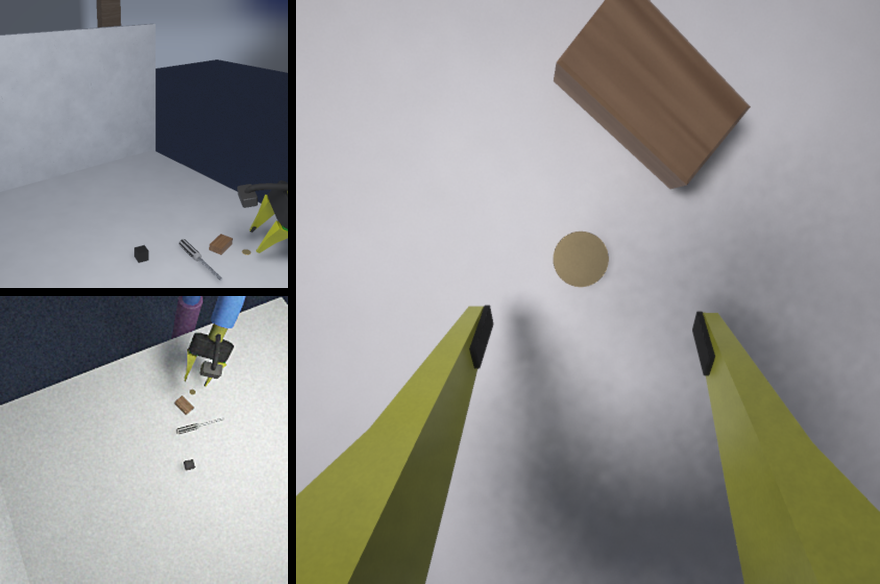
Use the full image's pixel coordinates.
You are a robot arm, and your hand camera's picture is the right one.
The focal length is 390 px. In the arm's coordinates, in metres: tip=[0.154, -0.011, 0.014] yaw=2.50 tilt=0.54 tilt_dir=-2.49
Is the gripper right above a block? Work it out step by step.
Block: pixel (650, 89)
Spot straight below the gripper: (580, 298)
Offset right in the picture ≈ 0.017 m
Offset up in the picture ≈ 0.070 m
Picture right, in the arm's axes = (cos(yaw), sin(yaw)) = (cos(2.50), sin(2.50)) = (-0.801, 0.598)
Picture up, in the arm's axes = (-sin(yaw), cos(yaw)) = (-0.598, -0.801)
Move = offset right · picture right + offset up · picture up = 0.017 · (-0.801, 0.598) + 0.070 · (-0.598, -0.801) = (-0.055, -0.046) m
Target = tip + move = (0.154, -0.011) + (-0.055, -0.046) = (0.099, -0.057) m
Distance to move = √((-0.055)² + (-0.046)²) = 0.072 m
Lined up (within 0.02 m)? 0.072 ≥ 0.02, so no
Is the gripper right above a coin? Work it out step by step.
Coin: pixel (581, 259)
Spot straight below the gripper: (580, 298)
Offset right in the picture ≈ -0.001 m
Offset up in the picture ≈ 0.016 m
Picture right, in the arm's axes = (cos(yaw), sin(yaw)) = (cos(2.50), sin(2.50)) = (-0.801, 0.598)
Picture up, in the arm's axes = (-sin(yaw), cos(yaw)) = (-0.598, -0.801)
Move = offset right · picture right + offset up · picture up = -0.001 · (-0.801, 0.598) + 0.016 · (-0.598, -0.801) = (-0.009, -0.013) m
Target = tip + move = (0.154, -0.011) + (-0.009, -0.013) = (0.145, -0.024) m
Distance to move = √((-0.009)² + (-0.013)²) = 0.016 m
Lined up (within 0.02 m)? 0.016 < 0.02, so yes
